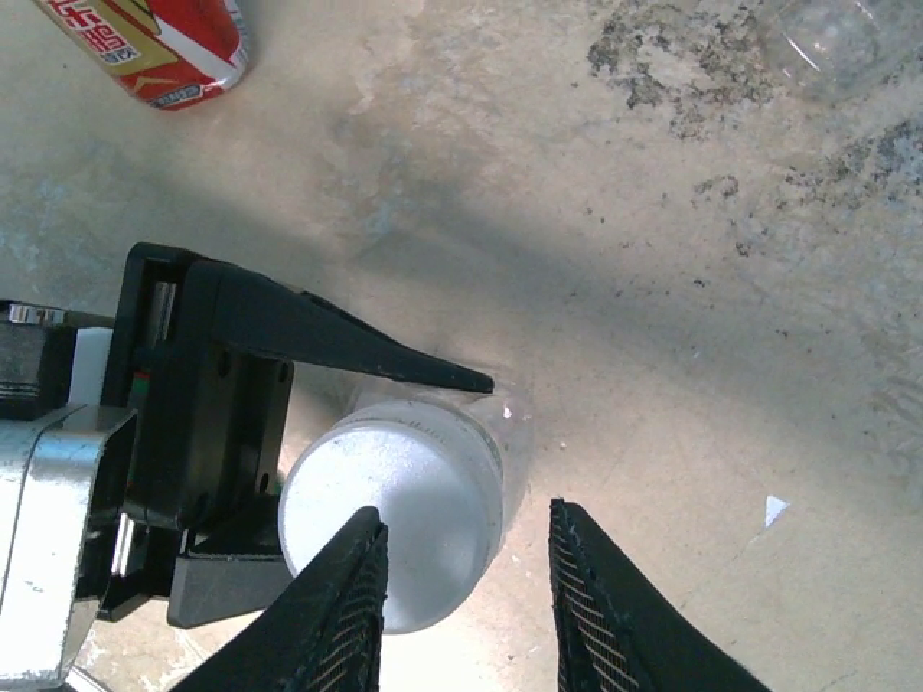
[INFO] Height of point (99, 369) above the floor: 0.127 meters.
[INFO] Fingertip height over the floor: 0.168 meters.
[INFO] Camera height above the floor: 0.267 meters.
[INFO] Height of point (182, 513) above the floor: 0.122 meters.
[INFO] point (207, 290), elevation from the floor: 0.124 meters.
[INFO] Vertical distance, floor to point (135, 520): 0.123 meters.
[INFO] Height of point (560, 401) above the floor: 0.000 meters.
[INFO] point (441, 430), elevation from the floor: 0.162 meters.
